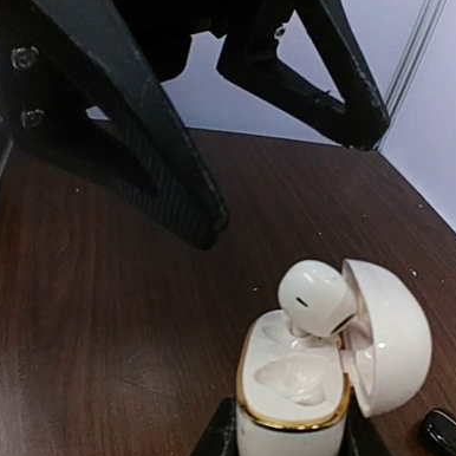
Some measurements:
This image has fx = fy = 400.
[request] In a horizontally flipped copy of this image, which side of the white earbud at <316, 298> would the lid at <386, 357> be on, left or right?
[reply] Left.
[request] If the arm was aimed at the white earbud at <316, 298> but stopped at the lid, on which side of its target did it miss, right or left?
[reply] Right.
